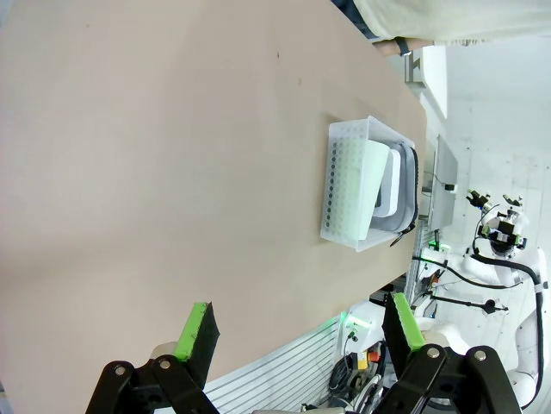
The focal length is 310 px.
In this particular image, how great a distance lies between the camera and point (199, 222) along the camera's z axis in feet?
1.06

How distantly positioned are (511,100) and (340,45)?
3702mm

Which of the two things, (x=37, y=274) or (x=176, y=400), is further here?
(x=37, y=274)

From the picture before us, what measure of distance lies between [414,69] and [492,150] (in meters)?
2.80

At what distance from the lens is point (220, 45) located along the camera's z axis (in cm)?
30.1

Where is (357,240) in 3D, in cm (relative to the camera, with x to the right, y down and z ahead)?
(11.7, 2.6, 46.8)

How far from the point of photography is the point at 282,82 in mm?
390

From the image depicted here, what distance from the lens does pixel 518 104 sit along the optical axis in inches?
109.15

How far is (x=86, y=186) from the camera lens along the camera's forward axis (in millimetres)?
221

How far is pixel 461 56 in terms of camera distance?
268.1 cm

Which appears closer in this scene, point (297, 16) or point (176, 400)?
point (176, 400)

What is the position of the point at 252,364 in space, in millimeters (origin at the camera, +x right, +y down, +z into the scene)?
(-68, 330, 676)

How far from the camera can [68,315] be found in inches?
8.56

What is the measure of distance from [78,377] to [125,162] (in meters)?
0.21

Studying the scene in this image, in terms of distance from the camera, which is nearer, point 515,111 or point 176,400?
point 176,400

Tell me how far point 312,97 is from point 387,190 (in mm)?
256

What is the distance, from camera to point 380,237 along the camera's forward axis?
22.24 inches

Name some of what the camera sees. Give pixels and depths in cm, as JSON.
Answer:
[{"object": "basket", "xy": [345, 181], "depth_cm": 48.2}]
